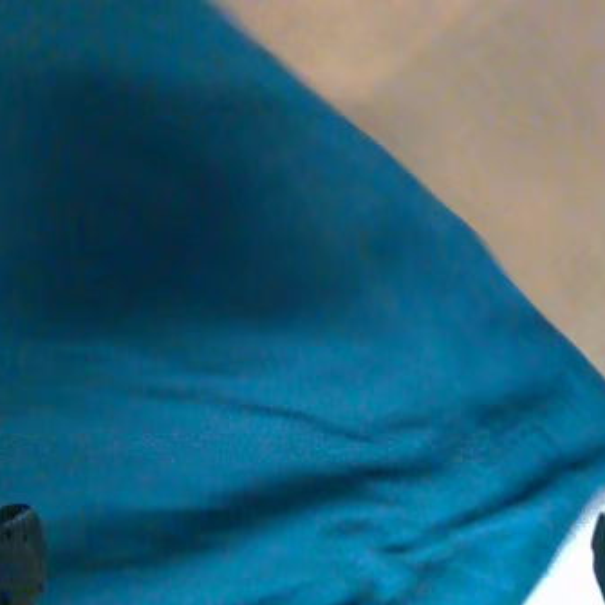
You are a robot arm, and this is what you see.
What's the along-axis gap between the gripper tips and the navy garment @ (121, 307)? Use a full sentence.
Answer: Counting only the direction the gripper points, the navy garment is ahead of the jaw tips by 129 mm.
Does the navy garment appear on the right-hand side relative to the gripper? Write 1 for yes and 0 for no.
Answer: 0
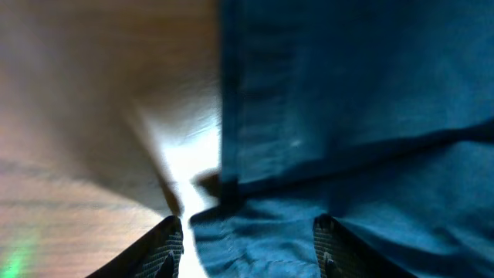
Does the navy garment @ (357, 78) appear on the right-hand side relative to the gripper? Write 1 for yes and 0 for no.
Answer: 1
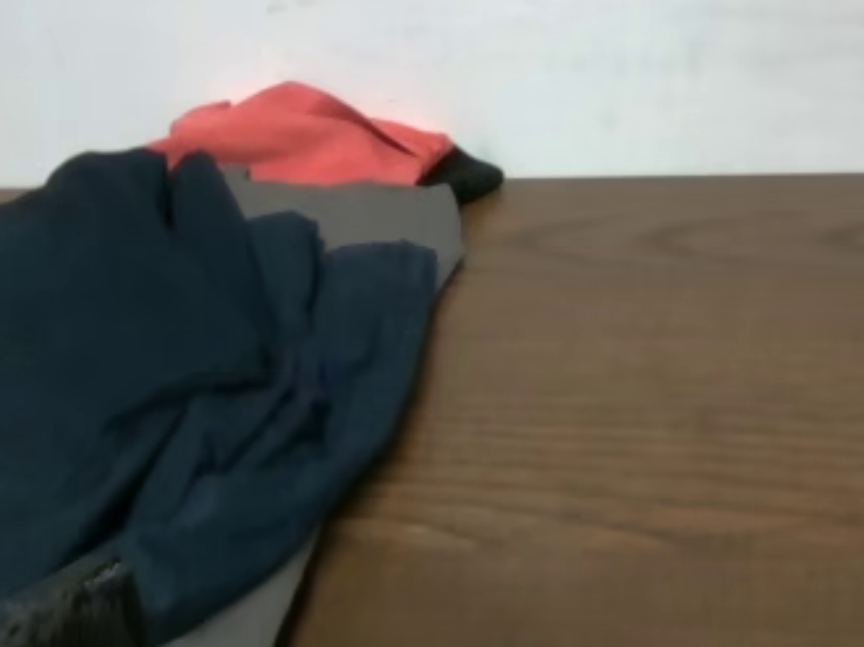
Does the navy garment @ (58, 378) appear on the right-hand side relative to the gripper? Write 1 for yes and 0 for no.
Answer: 0
